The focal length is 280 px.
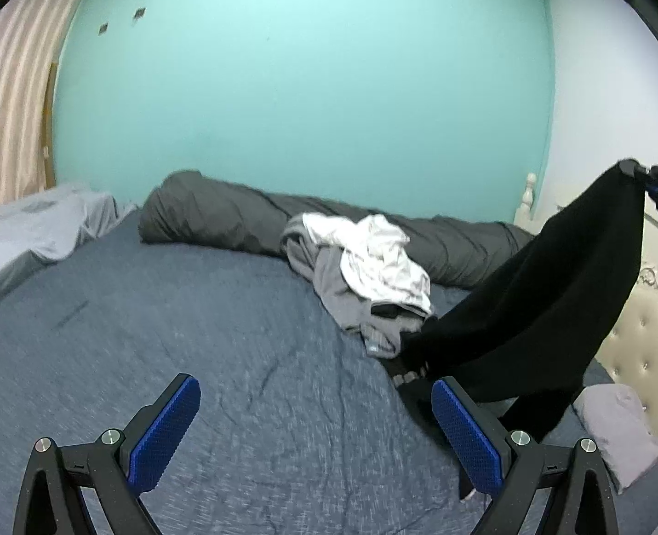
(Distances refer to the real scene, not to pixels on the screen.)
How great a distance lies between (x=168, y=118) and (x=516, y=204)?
1.798 meters

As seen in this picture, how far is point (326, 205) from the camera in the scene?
1.135 metres

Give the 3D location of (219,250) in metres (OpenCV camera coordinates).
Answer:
(-0.395, -0.064, 0.972)

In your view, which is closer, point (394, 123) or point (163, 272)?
point (163, 272)

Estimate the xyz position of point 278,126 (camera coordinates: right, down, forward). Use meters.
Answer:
(-0.212, -0.627, 1.132)

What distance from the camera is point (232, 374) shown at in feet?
1.631

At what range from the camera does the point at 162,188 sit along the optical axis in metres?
0.927

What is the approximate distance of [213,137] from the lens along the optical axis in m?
1.131

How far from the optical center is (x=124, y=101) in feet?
3.280

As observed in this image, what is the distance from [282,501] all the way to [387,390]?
12.42 inches

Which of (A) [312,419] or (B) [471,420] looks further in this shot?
(A) [312,419]

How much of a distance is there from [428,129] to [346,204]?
53.6cm

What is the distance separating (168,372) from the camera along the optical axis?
1.494 ft

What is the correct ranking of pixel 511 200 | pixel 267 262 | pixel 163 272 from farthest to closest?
pixel 511 200
pixel 267 262
pixel 163 272

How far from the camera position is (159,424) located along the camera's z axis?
66 mm

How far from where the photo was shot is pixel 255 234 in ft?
3.198

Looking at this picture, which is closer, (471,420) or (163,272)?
(471,420)

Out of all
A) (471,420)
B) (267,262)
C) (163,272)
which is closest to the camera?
(471,420)

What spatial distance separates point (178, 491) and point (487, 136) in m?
1.629

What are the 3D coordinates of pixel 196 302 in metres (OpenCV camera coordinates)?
(-0.348, 0.088, 0.684)

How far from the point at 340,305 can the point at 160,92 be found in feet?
4.303

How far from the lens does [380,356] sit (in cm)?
63.0

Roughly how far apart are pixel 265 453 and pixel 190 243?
2.740 ft
